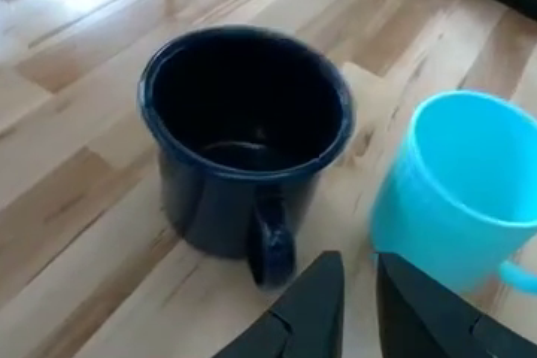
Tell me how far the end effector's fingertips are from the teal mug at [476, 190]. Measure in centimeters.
20.9 cm
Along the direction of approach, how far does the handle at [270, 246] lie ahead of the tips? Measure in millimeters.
96 mm
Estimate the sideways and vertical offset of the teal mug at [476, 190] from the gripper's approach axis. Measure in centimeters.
Right: 8.5 cm, down: 4.6 cm
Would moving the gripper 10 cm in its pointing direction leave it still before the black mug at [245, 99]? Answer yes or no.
Yes
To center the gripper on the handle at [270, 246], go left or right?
Left
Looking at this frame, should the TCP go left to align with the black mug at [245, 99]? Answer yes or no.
Yes
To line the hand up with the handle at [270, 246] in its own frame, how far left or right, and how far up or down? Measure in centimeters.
Left: 3.3 cm, down: 4.0 cm
